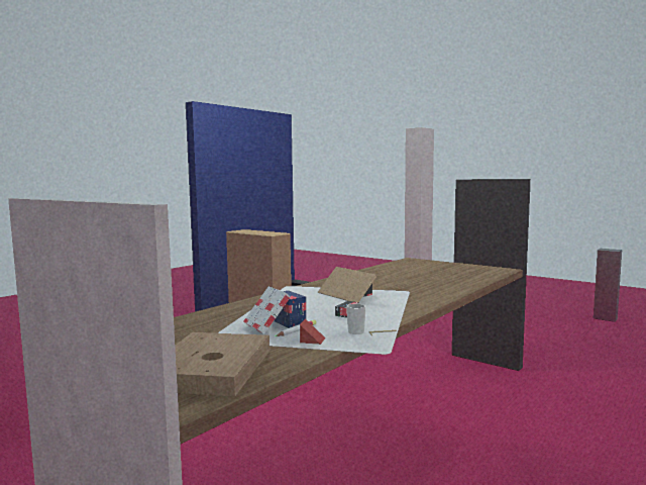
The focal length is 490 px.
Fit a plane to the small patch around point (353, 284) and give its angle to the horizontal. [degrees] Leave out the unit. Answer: 42
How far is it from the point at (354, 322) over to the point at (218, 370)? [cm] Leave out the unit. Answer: 38
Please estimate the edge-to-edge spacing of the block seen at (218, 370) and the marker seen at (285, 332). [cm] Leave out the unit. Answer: 7
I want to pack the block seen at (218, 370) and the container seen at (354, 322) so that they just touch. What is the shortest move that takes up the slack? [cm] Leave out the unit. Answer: 20
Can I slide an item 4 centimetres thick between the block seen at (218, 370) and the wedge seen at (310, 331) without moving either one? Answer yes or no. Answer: Yes.
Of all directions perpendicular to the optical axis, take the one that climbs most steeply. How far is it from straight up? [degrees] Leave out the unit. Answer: 7
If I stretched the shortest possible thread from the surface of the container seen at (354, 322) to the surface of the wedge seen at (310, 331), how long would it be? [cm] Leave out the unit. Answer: 6
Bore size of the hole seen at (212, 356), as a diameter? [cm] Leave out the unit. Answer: 4
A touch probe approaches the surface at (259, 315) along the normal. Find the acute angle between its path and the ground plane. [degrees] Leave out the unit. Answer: 43
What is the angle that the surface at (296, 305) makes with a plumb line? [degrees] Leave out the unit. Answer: 0
